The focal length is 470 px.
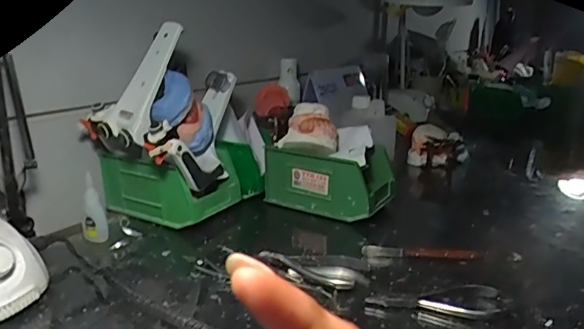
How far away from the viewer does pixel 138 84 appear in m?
0.567

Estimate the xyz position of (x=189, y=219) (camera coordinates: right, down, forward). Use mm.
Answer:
(-129, 69, 588)

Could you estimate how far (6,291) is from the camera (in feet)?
1.345

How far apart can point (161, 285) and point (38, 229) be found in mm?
226

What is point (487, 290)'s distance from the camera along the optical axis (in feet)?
1.465

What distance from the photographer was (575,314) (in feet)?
1.380

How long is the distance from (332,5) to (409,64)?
0.369 metres

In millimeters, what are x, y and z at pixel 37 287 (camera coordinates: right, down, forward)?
(-237, 114, 435)

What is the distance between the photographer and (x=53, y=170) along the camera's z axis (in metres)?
0.606

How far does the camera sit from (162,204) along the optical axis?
605 mm

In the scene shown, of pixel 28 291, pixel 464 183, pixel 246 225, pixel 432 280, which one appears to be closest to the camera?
pixel 28 291

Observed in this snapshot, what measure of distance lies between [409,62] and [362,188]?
0.953 m

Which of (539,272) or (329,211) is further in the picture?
(329,211)

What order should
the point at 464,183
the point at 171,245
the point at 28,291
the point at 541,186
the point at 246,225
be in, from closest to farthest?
the point at 28,291, the point at 171,245, the point at 246,225, the point at 541,186, the point at 464,183

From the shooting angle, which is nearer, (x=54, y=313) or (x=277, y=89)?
(x=54, y=313)

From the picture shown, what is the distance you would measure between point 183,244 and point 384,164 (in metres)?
0.302

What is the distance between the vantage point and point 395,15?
136.9cm

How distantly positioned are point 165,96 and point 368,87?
0.730 m

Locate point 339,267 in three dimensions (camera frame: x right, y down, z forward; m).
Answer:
(0.051, 0.112, 0.508)

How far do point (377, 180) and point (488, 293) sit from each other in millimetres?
276

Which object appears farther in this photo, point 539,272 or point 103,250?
point 103,250

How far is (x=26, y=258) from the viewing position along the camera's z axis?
43.6cm

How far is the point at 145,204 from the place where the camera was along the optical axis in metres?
0.627
